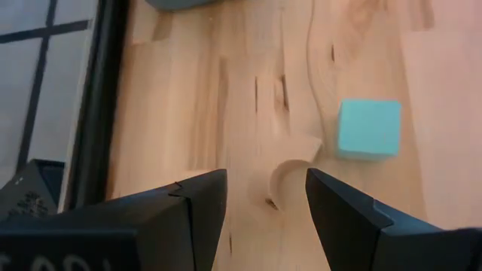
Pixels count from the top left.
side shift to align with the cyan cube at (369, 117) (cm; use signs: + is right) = +5.5
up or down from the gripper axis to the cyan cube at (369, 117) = up
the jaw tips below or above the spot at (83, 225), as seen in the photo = above
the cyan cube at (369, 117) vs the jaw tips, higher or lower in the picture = higher
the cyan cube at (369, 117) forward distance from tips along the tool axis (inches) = 1.0
